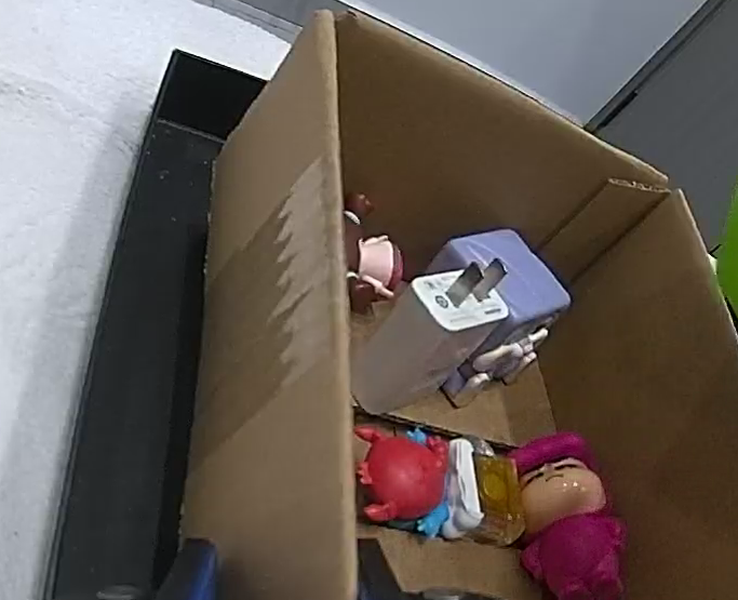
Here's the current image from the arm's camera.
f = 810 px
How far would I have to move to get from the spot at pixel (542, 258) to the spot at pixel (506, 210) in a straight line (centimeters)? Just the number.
3.4

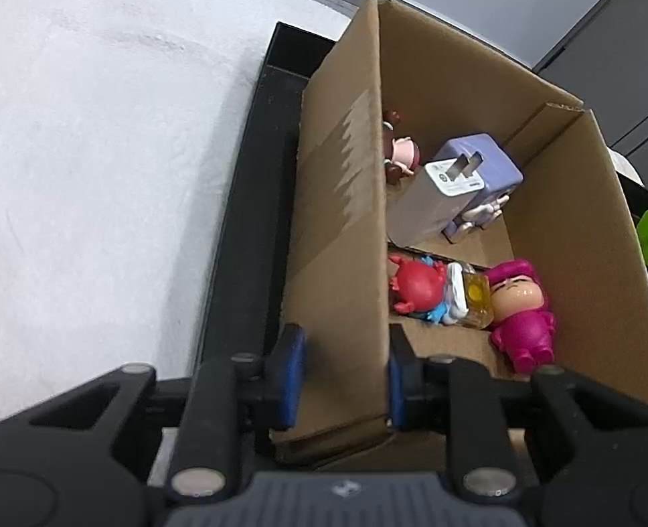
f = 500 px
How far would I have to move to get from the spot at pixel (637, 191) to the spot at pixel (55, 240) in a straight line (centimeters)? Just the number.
46.6

